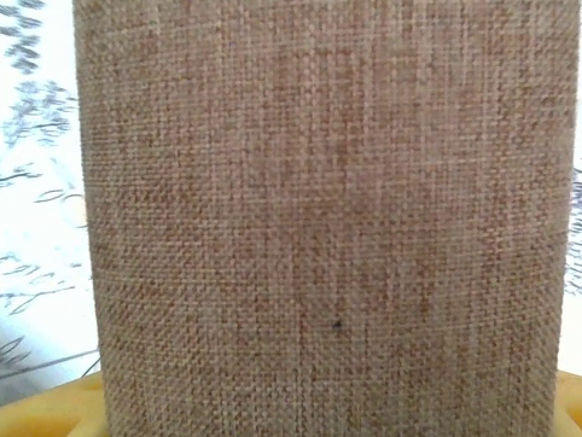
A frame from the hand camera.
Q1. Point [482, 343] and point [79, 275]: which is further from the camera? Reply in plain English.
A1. Checking point [482, 343] against point [79, 275], the farther from the camera turns out to be point [79, 275].

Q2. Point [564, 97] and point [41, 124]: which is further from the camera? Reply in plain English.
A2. Checking point [564, 97] against point [41, 124], the farther from the camera turns out to be point [41, 124].

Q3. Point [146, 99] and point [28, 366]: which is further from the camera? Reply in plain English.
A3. Checking point [146, 99] against point [28, 366], the farther from the camera turns out to be point [28, 366].

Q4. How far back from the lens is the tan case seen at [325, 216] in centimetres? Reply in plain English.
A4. The camera is separated from the tan case seen at [325, 216] by 5.4 cm.

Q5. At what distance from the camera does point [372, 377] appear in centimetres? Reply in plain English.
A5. The estimated depth of point [372, 377] from the camera is 5.6 cm.

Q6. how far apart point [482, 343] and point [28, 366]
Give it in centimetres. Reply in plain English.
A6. Point [482, 343] and point [28, 366] are 13.2 cm apart.

